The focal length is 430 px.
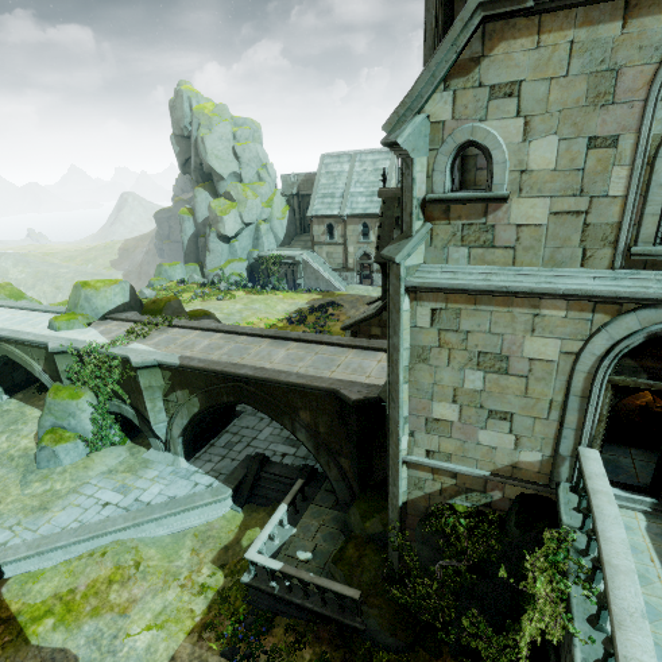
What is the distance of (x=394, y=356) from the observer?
999cm

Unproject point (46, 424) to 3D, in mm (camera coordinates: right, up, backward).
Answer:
(-12954, -4239, -19007)

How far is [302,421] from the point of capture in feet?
49.5

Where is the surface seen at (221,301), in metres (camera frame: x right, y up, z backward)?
(-10.58, 2.81, -41.35)

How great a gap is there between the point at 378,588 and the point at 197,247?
49126 mm

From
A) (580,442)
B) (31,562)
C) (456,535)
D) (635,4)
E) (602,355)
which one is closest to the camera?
(635,4)

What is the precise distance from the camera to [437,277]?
9.00 m

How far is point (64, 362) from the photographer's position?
19.2 m

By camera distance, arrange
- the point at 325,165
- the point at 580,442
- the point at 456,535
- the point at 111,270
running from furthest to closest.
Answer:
the point at 111,270, the point at 325,165, the point at 456,535, the point at 580,442

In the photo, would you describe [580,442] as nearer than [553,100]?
No

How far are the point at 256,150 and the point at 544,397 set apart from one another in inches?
1913

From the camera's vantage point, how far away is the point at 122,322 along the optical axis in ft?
72.4

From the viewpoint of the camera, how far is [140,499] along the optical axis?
16.6 meters

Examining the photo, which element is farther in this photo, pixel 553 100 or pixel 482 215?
pixel 482 215

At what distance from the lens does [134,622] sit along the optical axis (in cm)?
1305

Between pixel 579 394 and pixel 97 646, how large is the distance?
15054 millimetres

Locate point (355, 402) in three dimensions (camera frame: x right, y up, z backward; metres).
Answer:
(0.72, -2.22, -13.23)

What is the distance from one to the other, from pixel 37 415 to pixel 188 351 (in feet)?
39.0

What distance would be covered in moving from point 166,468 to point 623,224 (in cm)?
1797

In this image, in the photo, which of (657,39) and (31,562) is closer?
(657,39)

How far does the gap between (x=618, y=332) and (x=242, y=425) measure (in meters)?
17.0

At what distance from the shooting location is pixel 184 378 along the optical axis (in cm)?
1682

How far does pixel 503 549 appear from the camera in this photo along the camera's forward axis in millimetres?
9708
